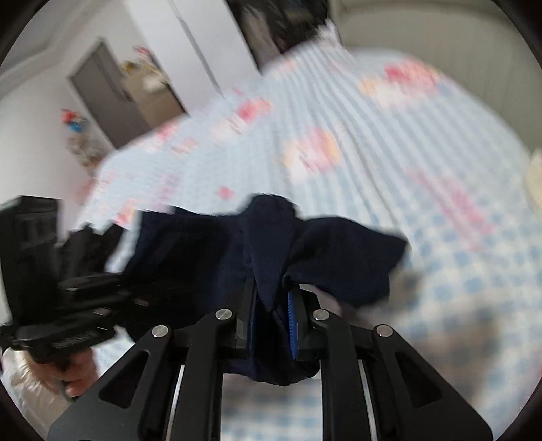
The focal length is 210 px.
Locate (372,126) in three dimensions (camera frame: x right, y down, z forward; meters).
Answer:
(0.179, -0.164, 0.304)

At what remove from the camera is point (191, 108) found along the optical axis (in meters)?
1.710

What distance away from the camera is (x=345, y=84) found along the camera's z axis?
421mm

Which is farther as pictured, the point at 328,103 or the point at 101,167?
the point at 101,167

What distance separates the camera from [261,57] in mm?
1385

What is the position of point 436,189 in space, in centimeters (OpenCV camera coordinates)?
(20.2, -3.8, 19.1)

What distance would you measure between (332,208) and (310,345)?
0.794ft

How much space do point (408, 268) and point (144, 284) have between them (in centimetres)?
23.9

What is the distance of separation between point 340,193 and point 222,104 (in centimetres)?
74.3

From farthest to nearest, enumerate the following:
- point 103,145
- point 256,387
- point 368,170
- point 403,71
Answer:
point 103,145
point 403,71
point 368,170
point 256,387

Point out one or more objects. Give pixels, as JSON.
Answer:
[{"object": "grey door", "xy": [101, 92]}]

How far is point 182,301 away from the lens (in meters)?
0.140

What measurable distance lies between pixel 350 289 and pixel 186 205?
0.474 metres

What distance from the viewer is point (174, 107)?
1.706 meters

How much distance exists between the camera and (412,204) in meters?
0.203

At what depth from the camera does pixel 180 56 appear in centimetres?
127.3

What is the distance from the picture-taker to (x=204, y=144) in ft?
2.056

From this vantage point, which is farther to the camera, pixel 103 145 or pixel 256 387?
pixel 103 145
